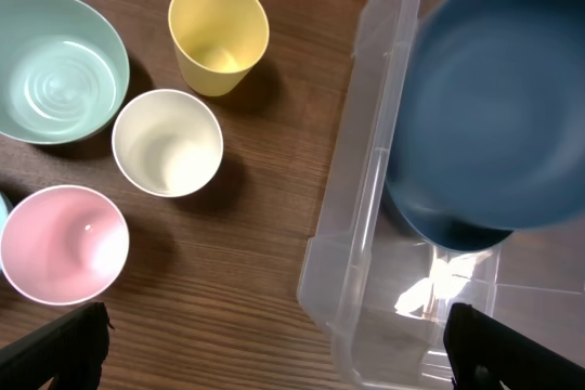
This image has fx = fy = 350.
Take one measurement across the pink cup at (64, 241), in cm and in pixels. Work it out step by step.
True span ≈ 7.8 cm
Edge pixels: (64, 185), (64, 304)
Span in the image = 304 − 185 = 119 px
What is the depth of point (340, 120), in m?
0.38
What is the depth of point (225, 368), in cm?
32.8
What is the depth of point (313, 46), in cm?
37.9
